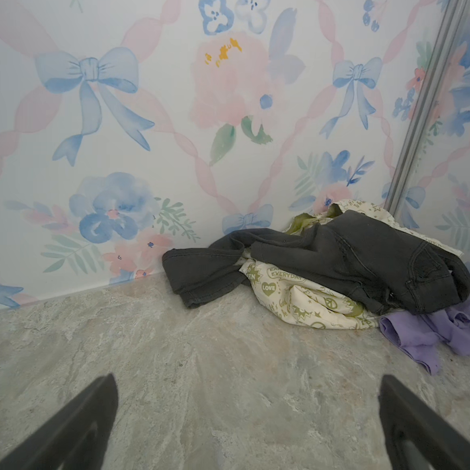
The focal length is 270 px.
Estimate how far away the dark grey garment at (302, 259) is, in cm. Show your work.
Physical span ~ 59.8 cm
Opposite edges: (163, 255), (464, 265)
Span in the image = sqrt((464 - 163)**2 + (265 - 255)**2) = 301 px
Depth = focal length * physical span / span in the image = 270 * 59.8 / 301 = 53.6 cm
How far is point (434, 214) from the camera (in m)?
0.77
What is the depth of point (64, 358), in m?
0.42
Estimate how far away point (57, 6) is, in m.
0.38
